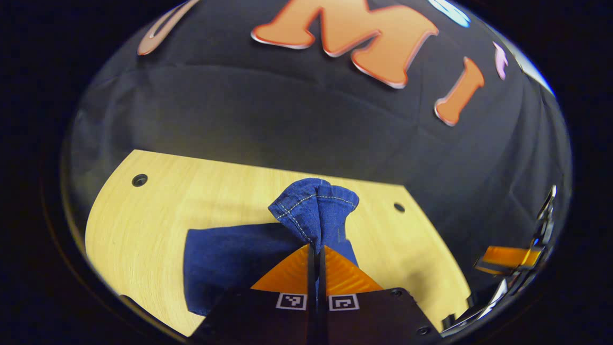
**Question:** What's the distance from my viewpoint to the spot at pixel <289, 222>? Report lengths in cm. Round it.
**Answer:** The camera is 15 centimetres from the spot at pixel <289, 222>.

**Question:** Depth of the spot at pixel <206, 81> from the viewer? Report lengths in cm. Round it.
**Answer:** That's 31 centimetres.

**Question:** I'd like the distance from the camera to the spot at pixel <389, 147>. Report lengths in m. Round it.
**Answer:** I'd say 0.53 metres.

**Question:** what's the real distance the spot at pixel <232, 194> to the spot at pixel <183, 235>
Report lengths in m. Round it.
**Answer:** 0.19 metres or so.

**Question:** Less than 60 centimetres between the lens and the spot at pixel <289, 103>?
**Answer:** Yes.

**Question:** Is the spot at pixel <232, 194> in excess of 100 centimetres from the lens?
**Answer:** No.

